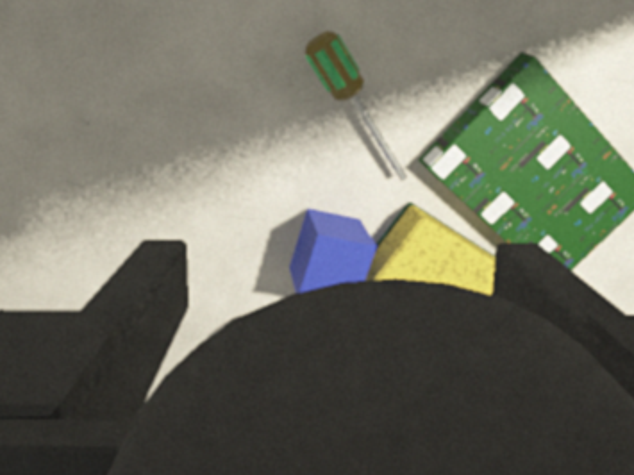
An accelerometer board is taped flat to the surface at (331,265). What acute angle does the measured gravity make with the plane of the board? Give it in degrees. 90
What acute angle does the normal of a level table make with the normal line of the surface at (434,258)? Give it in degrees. 0
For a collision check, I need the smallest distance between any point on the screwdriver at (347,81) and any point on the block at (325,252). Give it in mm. 41
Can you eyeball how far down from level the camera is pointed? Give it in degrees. 62
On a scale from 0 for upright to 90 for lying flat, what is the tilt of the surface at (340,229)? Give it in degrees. 0
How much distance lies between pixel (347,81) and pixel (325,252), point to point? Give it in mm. 111
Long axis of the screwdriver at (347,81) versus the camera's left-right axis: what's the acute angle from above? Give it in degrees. 58
